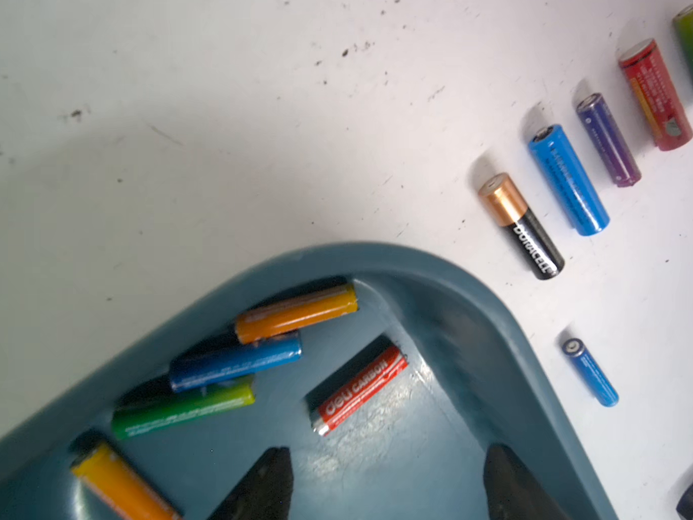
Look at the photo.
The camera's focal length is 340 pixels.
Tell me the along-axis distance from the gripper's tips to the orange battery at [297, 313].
3.9 centimetres.
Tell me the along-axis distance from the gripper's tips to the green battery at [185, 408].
2.1 centimetres.
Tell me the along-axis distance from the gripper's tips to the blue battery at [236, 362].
3.0 centimetres.
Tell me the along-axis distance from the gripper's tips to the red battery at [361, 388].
3.8 centimetres.
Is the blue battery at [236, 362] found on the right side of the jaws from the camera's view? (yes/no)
No.
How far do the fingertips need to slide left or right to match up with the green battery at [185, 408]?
7.1 centimetres left.
